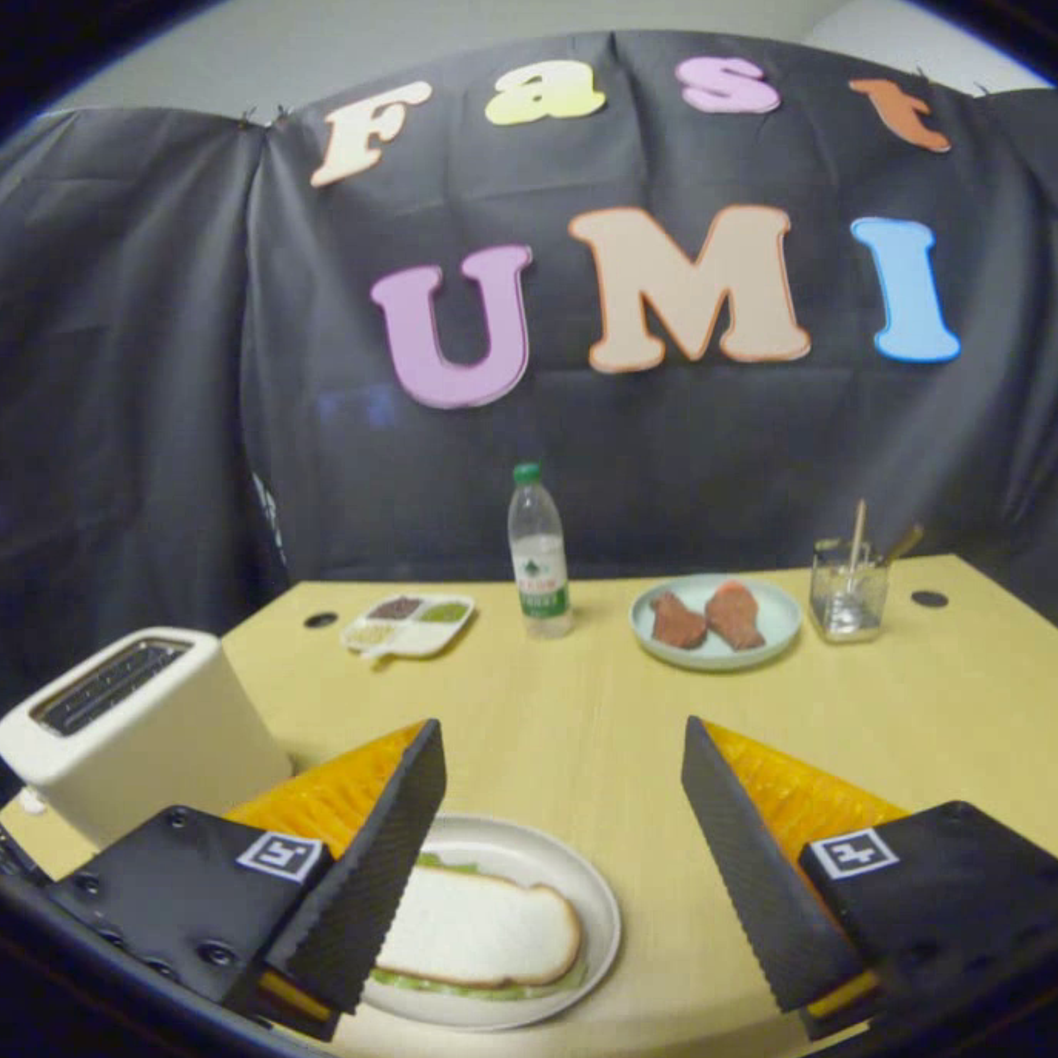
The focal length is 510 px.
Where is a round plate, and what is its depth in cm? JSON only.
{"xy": [713, 658], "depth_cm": 51.5}
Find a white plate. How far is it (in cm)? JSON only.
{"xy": [487, 843], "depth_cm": 28.6}
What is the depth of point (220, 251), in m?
0.659
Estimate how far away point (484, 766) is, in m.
0.402
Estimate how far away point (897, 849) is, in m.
0.059
